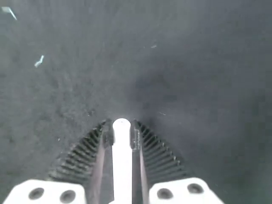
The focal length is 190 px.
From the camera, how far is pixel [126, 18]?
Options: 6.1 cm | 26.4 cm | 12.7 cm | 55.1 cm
12.7 cm
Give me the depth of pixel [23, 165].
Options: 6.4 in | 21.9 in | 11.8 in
6.4 in
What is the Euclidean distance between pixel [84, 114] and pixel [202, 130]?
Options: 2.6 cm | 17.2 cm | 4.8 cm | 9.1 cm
9.1 cm
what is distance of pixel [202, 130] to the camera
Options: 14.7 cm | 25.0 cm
14.7 cm
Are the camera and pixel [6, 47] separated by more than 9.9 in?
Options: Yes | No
No
